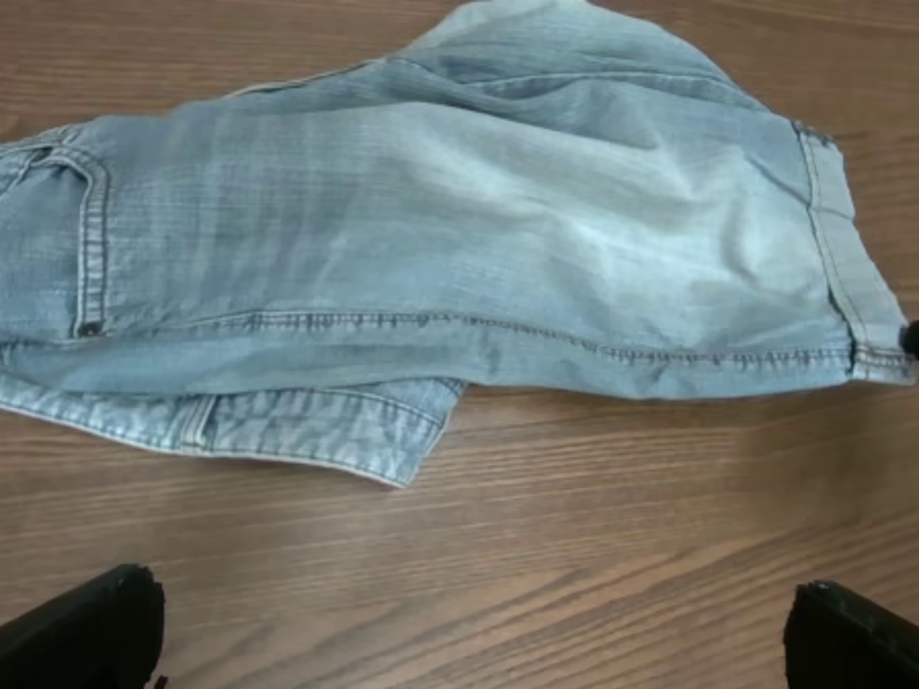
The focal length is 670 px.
Operator: In which lateral direction, left or right, does the denim garment at (x=511, y=206) sit relative to the gripper?
1: left
2: right
Robot: 2
Operator: From the fingertips, how far forward (along the gripper axis) is the denim garment at (x=511, y=206)?
1: 503 mm
2: 276 mm
Robot: 2
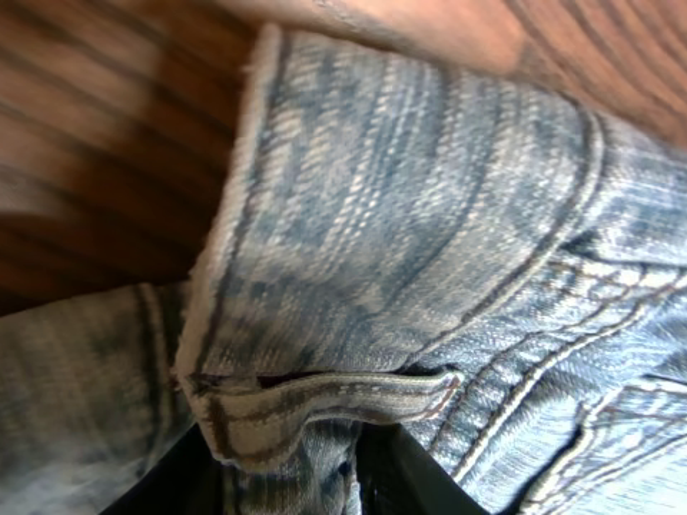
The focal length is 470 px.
Operator: In which lateral direction, left or right, does the denim garment at (x=477, y=279) sit relative to the gripper?
1: right
2: left
Robot: 1
Operator: From the fingertips, how far forward (along the gripper axis) is the denim garment at (x=477, y=279)? No need to be exact.
Robot: 6 mm.
